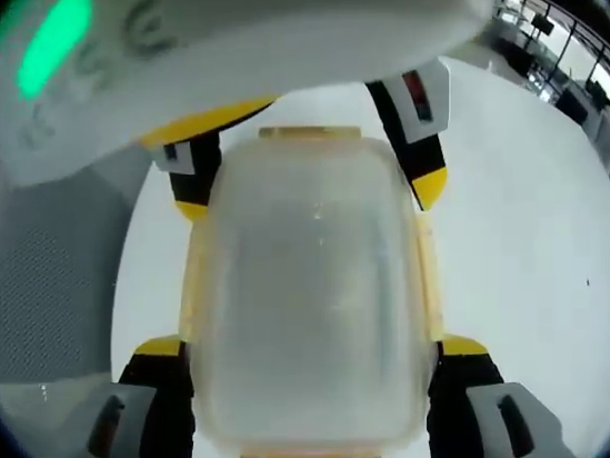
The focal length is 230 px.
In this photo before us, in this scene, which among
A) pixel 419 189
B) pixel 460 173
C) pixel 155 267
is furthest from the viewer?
pixel 460 173

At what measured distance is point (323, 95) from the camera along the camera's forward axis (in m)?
0.256

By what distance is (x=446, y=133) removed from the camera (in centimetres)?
22.8

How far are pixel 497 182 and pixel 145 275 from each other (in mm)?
376

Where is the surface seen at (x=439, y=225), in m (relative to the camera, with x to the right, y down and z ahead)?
(0.117, -0.003, 0.181)

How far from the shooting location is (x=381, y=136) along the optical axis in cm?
22.4

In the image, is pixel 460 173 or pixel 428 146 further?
pixel 460 173

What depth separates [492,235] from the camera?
0.574 ft

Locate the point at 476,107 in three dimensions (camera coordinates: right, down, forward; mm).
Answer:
(267, -190, 259)

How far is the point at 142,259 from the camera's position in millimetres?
178

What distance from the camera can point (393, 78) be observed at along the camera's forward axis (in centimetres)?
6.2

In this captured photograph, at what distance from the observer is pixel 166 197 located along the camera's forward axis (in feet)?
0.670

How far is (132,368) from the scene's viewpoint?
0.238 ft

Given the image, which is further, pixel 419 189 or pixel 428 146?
pixel 419 189

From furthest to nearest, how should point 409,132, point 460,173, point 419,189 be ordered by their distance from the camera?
point 460,173
point 419,189
point 409,132

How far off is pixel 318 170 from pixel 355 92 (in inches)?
5.83

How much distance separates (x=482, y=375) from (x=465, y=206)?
16.8 centimetres

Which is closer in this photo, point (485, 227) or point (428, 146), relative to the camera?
point (428, 146)

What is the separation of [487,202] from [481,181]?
0.027 m

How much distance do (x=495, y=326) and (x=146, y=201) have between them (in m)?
0.353

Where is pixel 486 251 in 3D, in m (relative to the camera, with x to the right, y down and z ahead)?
(0.166, 0.022, 0.169)

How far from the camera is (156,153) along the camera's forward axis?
93 millimetres

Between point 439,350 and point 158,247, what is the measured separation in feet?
0.737
